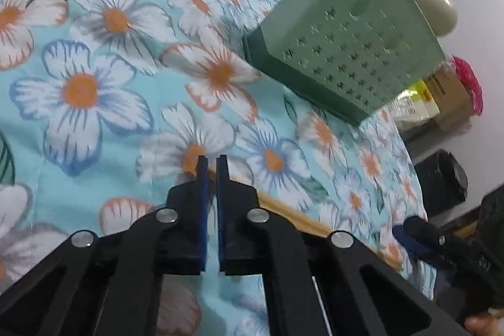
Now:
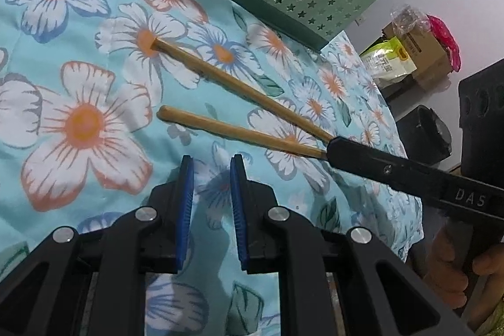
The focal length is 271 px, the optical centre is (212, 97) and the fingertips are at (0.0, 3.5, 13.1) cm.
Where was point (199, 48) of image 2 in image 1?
[249, 160]
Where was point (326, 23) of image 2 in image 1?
[371, 99]
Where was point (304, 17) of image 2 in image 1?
[351, 94]
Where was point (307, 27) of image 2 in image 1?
[353, 103]
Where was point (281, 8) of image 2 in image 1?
[330, 86]
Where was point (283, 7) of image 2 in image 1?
[332, 85]
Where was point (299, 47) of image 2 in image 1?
[342, 127]
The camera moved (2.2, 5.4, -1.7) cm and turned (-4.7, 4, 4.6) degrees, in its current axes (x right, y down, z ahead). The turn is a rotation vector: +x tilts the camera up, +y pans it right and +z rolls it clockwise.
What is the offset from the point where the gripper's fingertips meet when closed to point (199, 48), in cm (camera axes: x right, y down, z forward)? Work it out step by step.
In image 1: (249, 160)
Lens distortion: small
Without the rotation = (249, 160) rotated by (4.7, -4, -4.6) degrees = (233, 134)
Shift in y = 134 - 48 = 86 px
Pixels from centre = 134 - 97 = 37 px
Depth = (focal length · move down - pixels from centre · move ahead) / shift = (271 · 5.4 - 37 · (-1.7)) / 86 = (1463.4 - (-62.9)) / 86 = 1526.3 / 86 = 17.7 cm
Right of the camera = (x - centre x) · depth / focal length = (199 - 212) · 17.7 / 271 = -0.8 cm
Down from the camera = (y - centre y) · depth / focal length = (48 - 97) · 17.7 / 271 = -3.2 cm
Offset = (right, down, depth) - fingertips = (-0.8, -3.2, 17.7) - (0.0, 3.5, 13.1) = (-0.8, -6.7, 4.6) cm
Is that point where the fingertips would close? no
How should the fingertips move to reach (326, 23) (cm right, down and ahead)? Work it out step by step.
In image 1: (371, 99)
Lens distortion: too large to triangulate
Estimated depth ≈ 29.0 cm
Right of the camera ≈ 13.4 cm
Down from the camera ≈ -8.7 cm
Offset = (right, down, depth) - fingertips = (13.4, -8.7, 29.0) - (0.0, 3.5, 13.1) = (13.4, -12.2, 15.9) cm
Is that point where the fingertips would close? no
